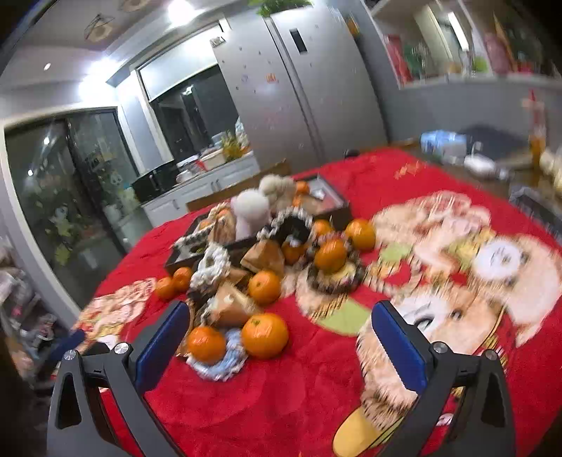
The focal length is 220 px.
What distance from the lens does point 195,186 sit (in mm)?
1852

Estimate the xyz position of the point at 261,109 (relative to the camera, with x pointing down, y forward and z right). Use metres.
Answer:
(-0.808, 1.178, -0.119)

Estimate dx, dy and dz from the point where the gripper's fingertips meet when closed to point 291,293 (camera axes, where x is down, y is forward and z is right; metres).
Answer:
(0.024, 0.108, 0.011)

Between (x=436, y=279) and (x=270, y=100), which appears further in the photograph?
(x=270, y=100)

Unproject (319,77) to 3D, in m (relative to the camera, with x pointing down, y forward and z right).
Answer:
(-1.002, 1.052, 0.243)

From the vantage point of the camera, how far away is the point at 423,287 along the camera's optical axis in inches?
6.77

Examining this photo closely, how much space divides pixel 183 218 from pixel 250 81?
3.235 feet

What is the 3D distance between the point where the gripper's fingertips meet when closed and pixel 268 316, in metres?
0.06

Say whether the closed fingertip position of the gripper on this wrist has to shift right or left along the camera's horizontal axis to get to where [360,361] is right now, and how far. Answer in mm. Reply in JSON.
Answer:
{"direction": "right", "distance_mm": 61}

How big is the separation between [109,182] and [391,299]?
240.5 cm

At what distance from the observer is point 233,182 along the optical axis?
1834mm

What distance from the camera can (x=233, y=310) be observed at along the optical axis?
203 millimetres

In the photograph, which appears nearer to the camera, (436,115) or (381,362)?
(381,362)

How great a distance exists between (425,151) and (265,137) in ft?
3.32

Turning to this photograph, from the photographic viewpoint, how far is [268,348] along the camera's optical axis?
0.16 metres

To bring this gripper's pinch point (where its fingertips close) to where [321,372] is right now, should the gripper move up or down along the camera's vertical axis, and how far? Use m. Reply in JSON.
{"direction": "down", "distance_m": 0.068}

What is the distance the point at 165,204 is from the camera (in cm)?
192.0

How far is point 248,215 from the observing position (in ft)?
1.10

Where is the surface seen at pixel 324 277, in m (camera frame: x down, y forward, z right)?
(0.043, 0.238, 0.049)

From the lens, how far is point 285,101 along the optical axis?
1147 millimetres

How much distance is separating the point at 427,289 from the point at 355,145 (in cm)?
132.3

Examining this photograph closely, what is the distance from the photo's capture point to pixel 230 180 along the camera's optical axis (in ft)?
6.00

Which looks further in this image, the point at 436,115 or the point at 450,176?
the point at 436,115

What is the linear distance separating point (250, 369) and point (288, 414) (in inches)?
2.23

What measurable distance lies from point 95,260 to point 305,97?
6.662 feet

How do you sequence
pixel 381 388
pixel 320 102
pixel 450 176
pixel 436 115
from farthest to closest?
pixel 320 102, pixel 436 115, pixel 450 176, pixel 381 388

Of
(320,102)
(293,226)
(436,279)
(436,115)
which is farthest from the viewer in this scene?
(320,102)
